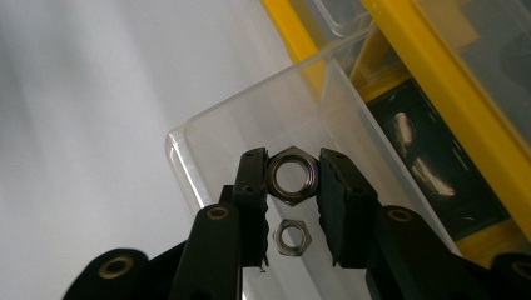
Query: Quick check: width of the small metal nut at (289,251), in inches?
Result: ~0.9 inches.
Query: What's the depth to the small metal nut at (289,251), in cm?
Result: ~15.7 centimetres.
